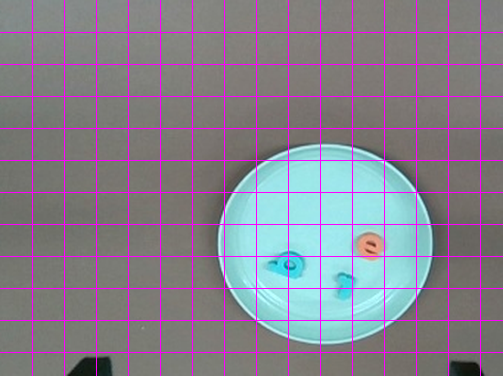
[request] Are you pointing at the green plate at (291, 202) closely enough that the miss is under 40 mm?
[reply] Yes
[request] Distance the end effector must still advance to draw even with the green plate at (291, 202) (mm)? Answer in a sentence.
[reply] It's 373 mm.
